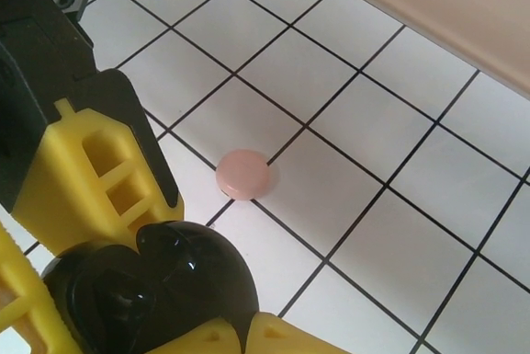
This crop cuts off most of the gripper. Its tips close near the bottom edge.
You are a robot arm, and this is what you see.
**Question:** How far must the fingertips go to be at the pink round case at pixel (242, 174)? (Unit: millimetres)
**Answer:** The gap is 246 mm.

